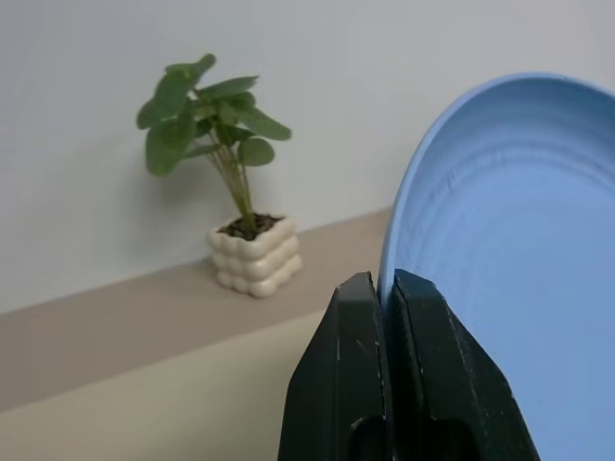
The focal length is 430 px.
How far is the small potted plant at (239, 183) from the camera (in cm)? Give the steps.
Physical size ≈ 28.0 cm
Edges: (166, 67), (295, 271)
Apparent size = √((295 - 166)² + (271 - 67)²) = 241 px
Depth = focal length · physical size / apparent size = 430 · 28.0 / 241 = 50.0 cm
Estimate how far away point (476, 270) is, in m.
0.135
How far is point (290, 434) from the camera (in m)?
0.060
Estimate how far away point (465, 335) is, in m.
0.072
